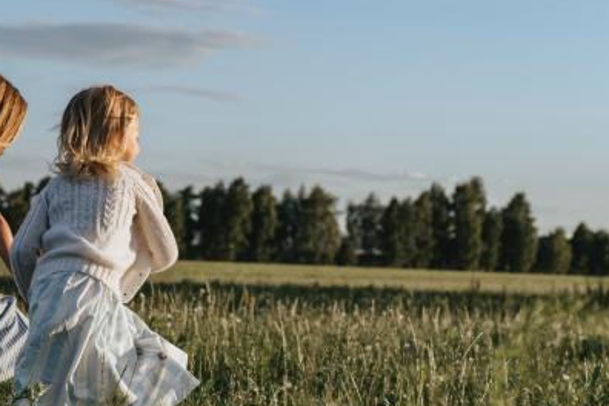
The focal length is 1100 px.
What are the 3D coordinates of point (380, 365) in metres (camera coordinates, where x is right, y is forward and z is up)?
(0.44, 6.34, -0.94)

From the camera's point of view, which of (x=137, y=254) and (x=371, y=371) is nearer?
(x=137, y=254)

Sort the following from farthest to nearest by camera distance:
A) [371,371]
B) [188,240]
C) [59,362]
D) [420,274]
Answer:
[188,240] → [420,274] → [371,371] → [59,362]

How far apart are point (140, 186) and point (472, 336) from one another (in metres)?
3.78

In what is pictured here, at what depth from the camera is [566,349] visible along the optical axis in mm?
8156

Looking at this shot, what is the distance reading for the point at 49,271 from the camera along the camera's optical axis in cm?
454

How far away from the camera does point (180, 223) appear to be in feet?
250

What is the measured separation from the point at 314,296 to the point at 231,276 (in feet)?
45.4

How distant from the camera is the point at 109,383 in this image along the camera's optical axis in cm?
439

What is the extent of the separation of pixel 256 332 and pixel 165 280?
13198 mm

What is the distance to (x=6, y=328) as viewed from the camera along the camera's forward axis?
5.08m

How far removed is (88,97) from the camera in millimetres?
4682

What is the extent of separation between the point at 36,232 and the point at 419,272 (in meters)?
48.6

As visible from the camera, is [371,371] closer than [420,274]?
Yes

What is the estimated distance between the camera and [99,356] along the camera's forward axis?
14.4 ft

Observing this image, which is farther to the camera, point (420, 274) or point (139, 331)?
point (420, 274)

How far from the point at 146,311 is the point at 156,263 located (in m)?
3.55

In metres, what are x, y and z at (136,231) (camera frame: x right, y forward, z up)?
(-0.76, 4.90, -0.13)

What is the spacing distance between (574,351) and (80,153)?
4727 millimetres

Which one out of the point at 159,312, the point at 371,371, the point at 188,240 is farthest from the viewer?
the point at 188,240

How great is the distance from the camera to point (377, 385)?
5.89m

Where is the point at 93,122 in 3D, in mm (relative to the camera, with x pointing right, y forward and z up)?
(-899, 4639, 343)

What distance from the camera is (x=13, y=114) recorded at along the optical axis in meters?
5.10
